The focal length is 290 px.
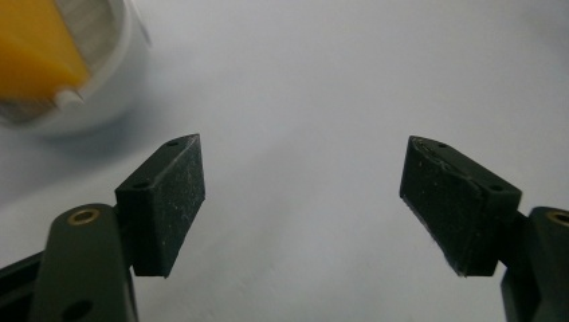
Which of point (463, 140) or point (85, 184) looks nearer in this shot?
point (85, 184)

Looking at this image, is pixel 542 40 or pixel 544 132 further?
pixel 542 40

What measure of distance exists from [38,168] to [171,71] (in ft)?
0.317

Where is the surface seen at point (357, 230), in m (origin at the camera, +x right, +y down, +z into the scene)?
(0.045, 0.042, 0.175)

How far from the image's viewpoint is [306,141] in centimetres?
19.8

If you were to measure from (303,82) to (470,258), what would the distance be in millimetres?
173

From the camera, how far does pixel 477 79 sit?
26.7cm

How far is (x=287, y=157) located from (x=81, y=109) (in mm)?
113

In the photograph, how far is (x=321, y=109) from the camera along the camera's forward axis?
213 mm

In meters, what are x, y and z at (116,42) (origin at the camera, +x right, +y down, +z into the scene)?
(-0.090, -0.064, 0.156)

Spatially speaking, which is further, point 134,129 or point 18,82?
point 134,129

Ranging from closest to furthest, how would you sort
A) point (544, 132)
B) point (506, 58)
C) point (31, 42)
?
point (31, 42) → point (544, 132) → point (506, 58)

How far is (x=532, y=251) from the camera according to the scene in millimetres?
63

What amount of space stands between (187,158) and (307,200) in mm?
98

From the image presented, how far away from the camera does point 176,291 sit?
0.141m

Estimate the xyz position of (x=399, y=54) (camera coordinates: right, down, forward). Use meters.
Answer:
(0.105, -0.096, 0.261)

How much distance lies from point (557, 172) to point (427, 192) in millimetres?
228

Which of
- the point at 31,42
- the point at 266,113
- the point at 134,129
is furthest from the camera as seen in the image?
the point at 266,113

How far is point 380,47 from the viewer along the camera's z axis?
0.853ft

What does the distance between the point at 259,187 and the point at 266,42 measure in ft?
0.412

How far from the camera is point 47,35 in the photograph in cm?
12.4

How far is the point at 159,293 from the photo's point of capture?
139mm

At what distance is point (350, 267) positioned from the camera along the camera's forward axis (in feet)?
0.538
